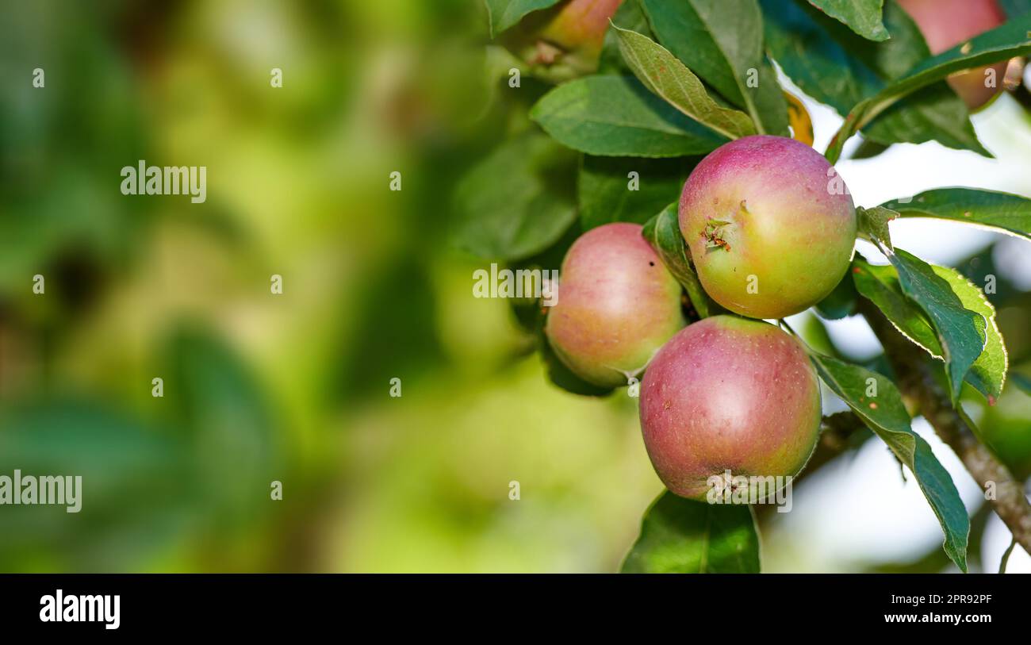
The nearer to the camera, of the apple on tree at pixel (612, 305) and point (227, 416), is the apple on tree at pixel (612, 305).
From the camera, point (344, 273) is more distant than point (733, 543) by 0.238 meters.
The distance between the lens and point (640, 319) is 0.591 meters.
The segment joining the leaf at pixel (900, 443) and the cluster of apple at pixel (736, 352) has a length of 0.065 meters.
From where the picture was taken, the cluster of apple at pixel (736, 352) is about 0.540 meters away.
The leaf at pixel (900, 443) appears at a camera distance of 0.529 meters.
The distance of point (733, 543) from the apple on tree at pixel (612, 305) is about 0.127 meters.
